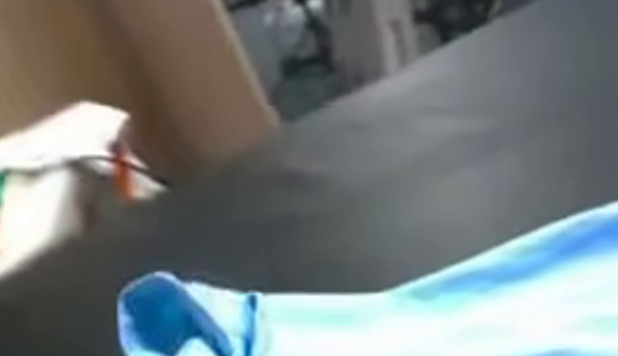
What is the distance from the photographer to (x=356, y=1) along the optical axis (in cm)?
278.3

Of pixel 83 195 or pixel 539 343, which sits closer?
pixel 539 343

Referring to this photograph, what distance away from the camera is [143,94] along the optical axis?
1.944 metres

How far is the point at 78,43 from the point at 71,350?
150.9cm

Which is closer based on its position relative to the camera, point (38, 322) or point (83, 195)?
point (38, 322)

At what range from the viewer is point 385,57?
8.772 ft

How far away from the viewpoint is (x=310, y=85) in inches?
141.47

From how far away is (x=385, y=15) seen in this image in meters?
2.588

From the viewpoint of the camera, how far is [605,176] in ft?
1.226

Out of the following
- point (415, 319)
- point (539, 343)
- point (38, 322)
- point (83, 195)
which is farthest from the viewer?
point (83, 195)

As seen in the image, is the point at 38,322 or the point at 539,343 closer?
the point at 539,343

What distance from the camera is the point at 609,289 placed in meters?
0.282

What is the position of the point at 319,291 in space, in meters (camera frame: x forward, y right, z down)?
(0.385, 0.004, 0.057)

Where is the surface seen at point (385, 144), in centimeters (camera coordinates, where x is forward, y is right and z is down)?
(50.7, 4.6, -2.1)

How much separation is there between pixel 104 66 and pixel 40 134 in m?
0.828

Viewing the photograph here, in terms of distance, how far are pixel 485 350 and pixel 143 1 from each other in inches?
60.79

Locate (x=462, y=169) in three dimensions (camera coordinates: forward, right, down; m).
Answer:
(0.435, 0.081, -0.004)

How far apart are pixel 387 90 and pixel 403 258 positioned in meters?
0.229

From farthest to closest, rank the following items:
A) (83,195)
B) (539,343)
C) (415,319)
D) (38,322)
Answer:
(83,195) → (38,322) → (415,319) → (539,343)

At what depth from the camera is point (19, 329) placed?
49.1 centimetres

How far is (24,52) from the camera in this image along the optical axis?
1.740m

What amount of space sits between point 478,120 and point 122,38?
1560 millimetres

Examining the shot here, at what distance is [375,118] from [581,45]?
0.438 feet
